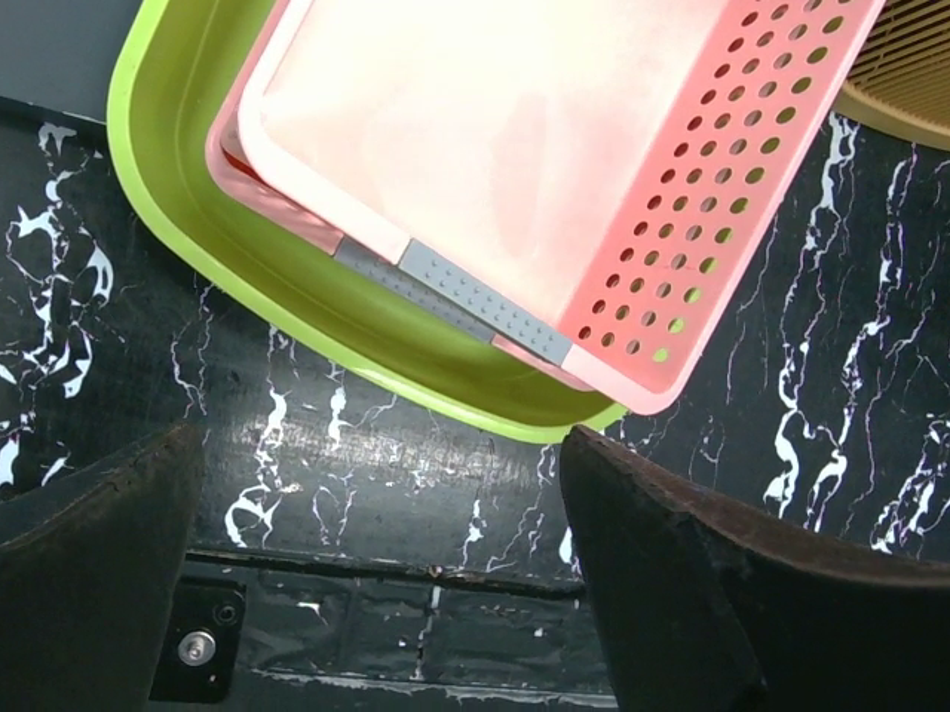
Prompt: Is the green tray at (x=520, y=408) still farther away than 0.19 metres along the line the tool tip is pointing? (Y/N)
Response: N

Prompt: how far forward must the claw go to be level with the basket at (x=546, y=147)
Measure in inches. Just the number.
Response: 7.9

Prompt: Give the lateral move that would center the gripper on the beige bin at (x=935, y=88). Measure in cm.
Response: 32.4 to the right

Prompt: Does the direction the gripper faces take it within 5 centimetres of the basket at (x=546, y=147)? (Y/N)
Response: N

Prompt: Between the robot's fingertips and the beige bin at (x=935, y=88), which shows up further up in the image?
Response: the beige bin at (x=935, y=88)

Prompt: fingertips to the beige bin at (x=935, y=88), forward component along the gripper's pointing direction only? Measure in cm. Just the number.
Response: 28.1

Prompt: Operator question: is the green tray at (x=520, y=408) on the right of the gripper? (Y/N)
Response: Y

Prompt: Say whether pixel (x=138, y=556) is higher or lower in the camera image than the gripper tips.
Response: lower

